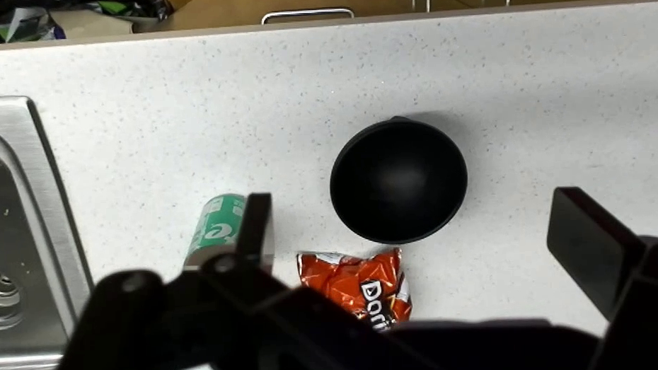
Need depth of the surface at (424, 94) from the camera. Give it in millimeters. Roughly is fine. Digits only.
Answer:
486
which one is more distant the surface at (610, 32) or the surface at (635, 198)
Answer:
surface at (635, 198)
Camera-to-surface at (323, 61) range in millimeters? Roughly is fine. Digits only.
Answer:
467
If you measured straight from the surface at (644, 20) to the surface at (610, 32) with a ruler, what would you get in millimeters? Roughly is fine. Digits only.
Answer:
31
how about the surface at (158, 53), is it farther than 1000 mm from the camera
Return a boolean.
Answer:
false
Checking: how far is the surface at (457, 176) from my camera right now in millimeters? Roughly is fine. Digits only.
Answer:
464
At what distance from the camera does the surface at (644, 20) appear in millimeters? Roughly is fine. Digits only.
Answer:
465
